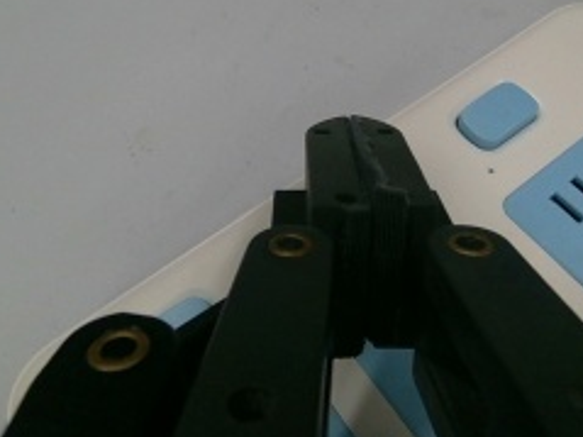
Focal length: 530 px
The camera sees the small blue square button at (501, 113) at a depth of 11.6 cm.
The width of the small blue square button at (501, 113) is 1.1 cm.
